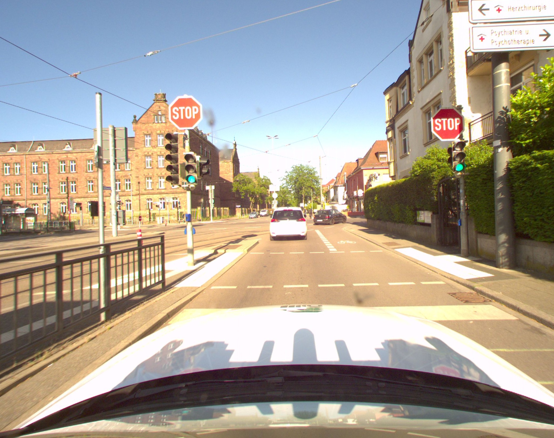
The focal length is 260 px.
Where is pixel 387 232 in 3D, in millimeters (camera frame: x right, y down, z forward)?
(5843, 695, 13259)

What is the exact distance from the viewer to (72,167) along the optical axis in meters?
51.2

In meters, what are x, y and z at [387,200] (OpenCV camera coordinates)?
(5.74, -0.95, 13.04)

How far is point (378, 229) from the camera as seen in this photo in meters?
15.2

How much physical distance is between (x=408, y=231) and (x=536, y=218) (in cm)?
630

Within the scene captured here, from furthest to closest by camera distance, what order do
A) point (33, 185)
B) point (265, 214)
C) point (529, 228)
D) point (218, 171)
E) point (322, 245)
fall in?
point (265, 214)
point (218, 171)
point (33, 185)
point (322, 245)
point (529, 228)

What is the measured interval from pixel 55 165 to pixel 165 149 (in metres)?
58.9

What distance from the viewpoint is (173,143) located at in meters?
7.22

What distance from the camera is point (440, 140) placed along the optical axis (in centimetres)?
667

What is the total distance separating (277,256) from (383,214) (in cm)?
800

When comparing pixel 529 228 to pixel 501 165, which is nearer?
pixel 529 228

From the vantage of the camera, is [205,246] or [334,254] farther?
[205,246]

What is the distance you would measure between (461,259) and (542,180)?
9.00 ft

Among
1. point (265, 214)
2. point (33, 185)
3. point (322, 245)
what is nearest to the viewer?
point (322, 245)

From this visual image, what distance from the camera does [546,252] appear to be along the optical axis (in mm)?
4632

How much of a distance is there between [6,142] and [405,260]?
72.4 meters

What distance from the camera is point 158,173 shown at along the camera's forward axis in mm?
48308

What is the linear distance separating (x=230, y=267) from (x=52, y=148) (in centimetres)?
6199

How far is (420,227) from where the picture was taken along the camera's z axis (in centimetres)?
972

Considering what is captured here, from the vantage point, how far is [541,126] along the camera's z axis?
5.11m

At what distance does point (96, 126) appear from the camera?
3.62m

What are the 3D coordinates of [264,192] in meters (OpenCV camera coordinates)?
(-3.32, -7.83, 77.83)

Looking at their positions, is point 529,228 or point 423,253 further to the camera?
point 423,253
